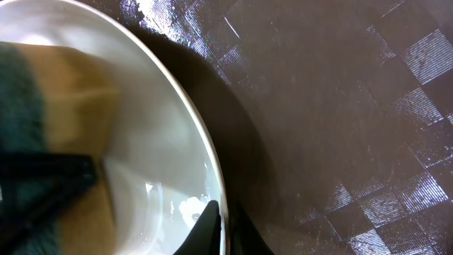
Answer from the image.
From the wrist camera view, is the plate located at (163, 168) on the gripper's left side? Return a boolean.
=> true
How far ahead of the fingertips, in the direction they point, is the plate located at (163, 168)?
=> Approximately 2.0 centimeters.
